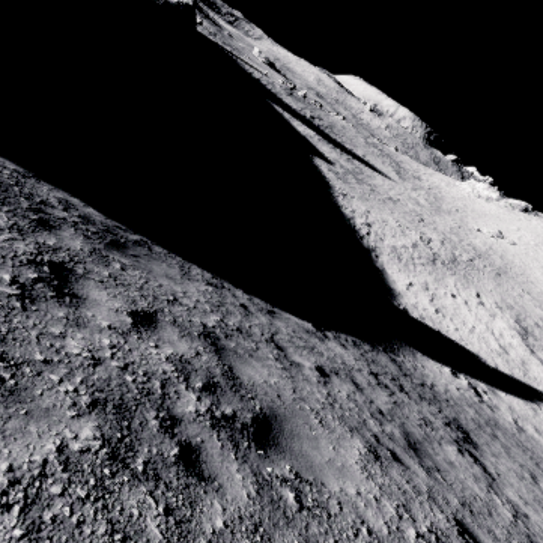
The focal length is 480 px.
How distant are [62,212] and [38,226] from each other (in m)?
1.22

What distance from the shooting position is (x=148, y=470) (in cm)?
321

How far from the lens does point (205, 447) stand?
12.9 feet

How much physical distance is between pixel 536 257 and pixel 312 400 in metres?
59.6

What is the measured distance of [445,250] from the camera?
4210 cm

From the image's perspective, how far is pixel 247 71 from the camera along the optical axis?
71.9 m

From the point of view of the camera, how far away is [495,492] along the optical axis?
8.30 meters

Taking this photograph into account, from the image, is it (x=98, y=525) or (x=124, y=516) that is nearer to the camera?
(x=98, y=525)

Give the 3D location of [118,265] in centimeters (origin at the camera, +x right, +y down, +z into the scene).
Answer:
(-216, -5, 686)

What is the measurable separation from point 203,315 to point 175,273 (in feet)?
4.99

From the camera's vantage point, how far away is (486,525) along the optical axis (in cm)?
641

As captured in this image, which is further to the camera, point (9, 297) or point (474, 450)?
point (474, 450)

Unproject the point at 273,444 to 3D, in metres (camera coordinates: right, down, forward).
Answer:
(0.02, 1.79, 4.78)

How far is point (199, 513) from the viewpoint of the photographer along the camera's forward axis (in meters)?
3.13

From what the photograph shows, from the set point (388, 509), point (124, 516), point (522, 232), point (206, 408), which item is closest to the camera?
point (124, 516)

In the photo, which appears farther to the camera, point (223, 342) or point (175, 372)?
point (223, 342)

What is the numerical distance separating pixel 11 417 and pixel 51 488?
565mm

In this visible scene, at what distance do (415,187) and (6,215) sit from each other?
69.3 meters

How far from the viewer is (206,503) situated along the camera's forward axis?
3280 mm

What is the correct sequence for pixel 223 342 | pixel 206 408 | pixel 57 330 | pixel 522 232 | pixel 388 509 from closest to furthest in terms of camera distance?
pixel 57 330
pixel 206 408
pixel 388 509
pixel 223 342
pixel 522 232

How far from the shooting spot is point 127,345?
15.5 feet

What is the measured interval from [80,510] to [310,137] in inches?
2471

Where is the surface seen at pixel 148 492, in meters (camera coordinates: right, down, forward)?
(-0.80, 1.45, 3.01)
